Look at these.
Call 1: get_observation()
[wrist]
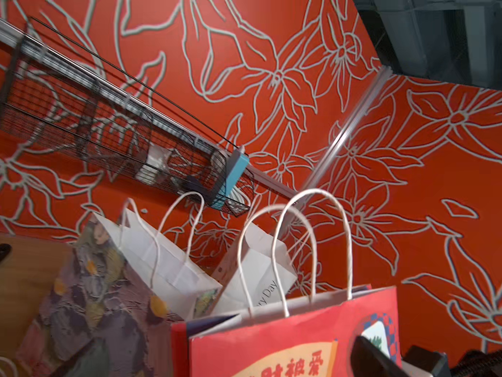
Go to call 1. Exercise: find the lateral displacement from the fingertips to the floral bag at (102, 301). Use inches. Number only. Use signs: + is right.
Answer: -6.7
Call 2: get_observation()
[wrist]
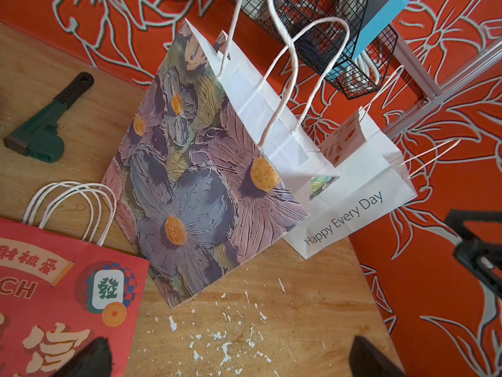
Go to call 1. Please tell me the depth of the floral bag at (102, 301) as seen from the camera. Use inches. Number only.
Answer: 12.9
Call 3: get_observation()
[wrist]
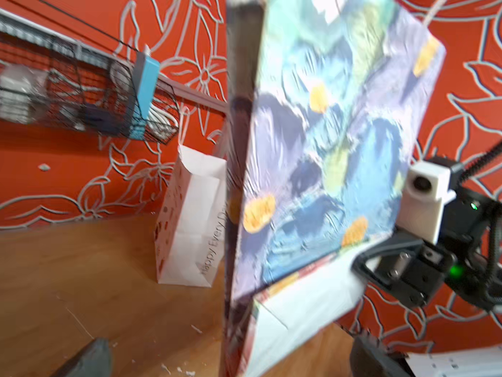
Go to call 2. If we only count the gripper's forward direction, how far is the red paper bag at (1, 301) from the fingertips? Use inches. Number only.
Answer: 4.9
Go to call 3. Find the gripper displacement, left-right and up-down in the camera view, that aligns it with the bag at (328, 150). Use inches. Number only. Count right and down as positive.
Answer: +2.5, -2.0
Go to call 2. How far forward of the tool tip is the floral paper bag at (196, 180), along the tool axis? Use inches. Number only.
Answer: 7.1
